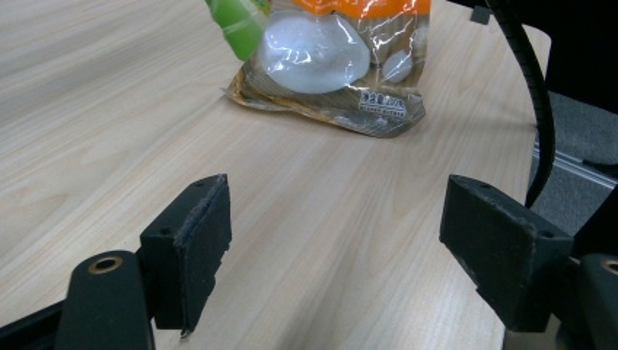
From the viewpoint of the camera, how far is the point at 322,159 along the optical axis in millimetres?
216

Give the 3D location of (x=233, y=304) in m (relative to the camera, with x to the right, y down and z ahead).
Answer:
(-0.036, 0.062, 0.152)

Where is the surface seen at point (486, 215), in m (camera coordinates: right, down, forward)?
(0.044, 0.010, 0.079)

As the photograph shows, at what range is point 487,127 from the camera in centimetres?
25.3

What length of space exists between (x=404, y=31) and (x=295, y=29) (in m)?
0.086

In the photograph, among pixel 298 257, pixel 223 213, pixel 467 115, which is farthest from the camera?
pixel 467 115

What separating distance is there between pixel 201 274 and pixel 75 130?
196mm

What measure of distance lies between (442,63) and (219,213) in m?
0.294

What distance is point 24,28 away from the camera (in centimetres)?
28.3

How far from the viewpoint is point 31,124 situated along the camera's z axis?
21.2 cm

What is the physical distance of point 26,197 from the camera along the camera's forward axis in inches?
7.00

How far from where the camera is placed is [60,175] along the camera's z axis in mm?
189

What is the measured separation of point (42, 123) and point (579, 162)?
59.45 inches

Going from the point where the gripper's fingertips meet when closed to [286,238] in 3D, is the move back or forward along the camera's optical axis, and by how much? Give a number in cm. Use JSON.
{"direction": "forward", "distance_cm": 6.3}

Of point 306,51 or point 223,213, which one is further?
point 306,51

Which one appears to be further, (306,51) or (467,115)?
(467,115)

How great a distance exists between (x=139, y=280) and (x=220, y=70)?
0.238 meters

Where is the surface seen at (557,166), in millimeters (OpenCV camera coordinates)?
(898, -30, 1134)

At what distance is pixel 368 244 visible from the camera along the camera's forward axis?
0.179m

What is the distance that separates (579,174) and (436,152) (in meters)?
1.245

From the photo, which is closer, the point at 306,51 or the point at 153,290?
the point at 153,290

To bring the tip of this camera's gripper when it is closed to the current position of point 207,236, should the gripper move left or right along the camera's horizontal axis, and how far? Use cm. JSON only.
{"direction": "left", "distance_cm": 3.6}

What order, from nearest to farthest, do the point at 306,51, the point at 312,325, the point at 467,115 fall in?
1. the point at 312,325
2. the point at 306,51
3. the point at 467,115

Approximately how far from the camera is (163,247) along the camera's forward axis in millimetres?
67

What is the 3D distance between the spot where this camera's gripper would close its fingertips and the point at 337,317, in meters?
0.073

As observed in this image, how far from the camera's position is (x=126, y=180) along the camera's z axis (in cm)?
19.1

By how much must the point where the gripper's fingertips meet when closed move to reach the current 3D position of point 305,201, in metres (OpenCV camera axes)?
(-0.012, 0.009, 0.080)
